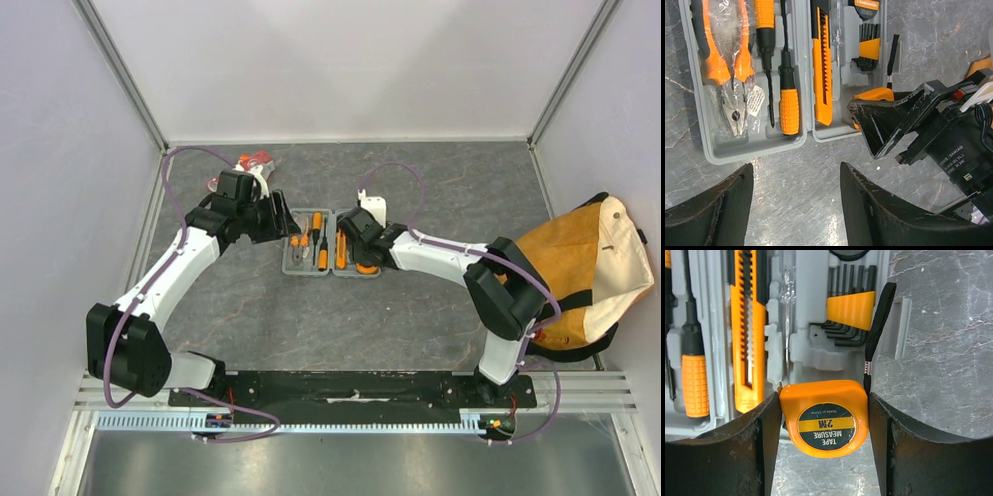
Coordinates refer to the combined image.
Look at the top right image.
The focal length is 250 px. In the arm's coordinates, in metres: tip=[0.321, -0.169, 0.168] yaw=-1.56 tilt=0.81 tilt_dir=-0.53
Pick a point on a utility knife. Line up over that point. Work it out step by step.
Utility knife: pixel (822, 67)
Spot straight below the gripper: (735, 132)
Error right in the picture ≈ 0.106 m
Error up in the picture ≈ 0.073 m
Picture right, in the arm's axes = (cos(yaw), sin(yaw)) = (cos(-1.56), sin(-1.56)) = (0.011, -1.000)
Picture up, in the arm's axes = (-sin(yaw), cos(yaw)) = (1.000, 0.011)
Move = error right × picture right + error up × picture up = 0.106 × (0.011, -1.000) + 0.073 × (1.000, 0.011) = (0.074, -0.105) m
Target = tip + move = (0.321, -0.169) + (0.074, -0.105) = (0.395, -0.274) m
Distance to move = √(0.074² + (-0.105)²) = 0.128 m
Lined up already (within 0.02 m)? 0.128 ≥ 0.02, so no
